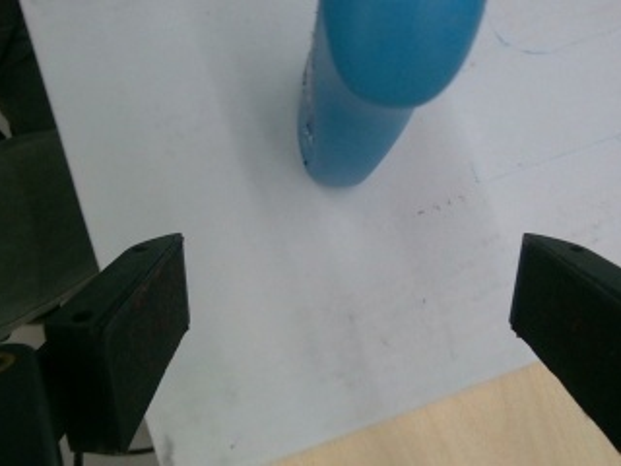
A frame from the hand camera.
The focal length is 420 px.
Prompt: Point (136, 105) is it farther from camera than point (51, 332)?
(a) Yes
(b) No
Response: (a)

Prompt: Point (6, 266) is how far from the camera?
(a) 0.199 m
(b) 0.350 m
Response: (b)

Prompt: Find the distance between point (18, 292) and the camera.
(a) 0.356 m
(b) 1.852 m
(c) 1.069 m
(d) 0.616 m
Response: (a)

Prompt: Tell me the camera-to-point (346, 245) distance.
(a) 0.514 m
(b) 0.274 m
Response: (b)

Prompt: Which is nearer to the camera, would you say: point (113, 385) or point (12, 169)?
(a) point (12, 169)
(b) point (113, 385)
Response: (b)

